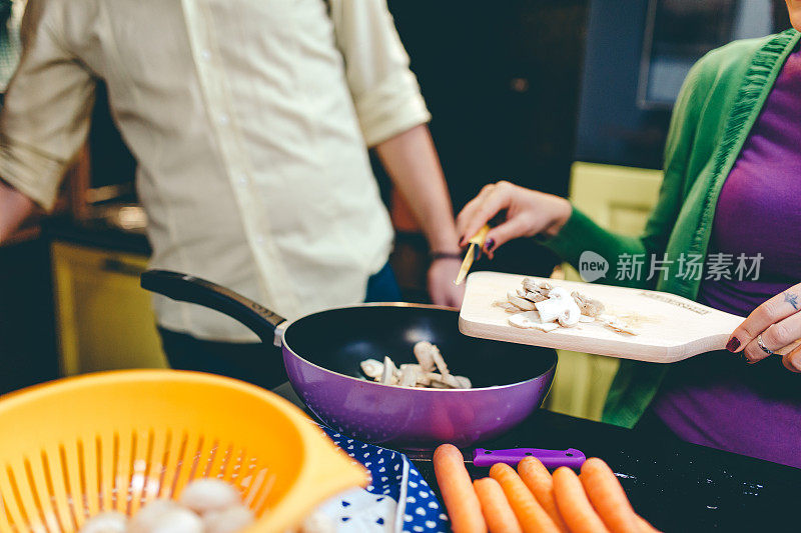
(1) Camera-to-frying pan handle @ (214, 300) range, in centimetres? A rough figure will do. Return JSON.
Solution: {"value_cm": 84}
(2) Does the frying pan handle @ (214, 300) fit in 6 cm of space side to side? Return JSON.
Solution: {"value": true}
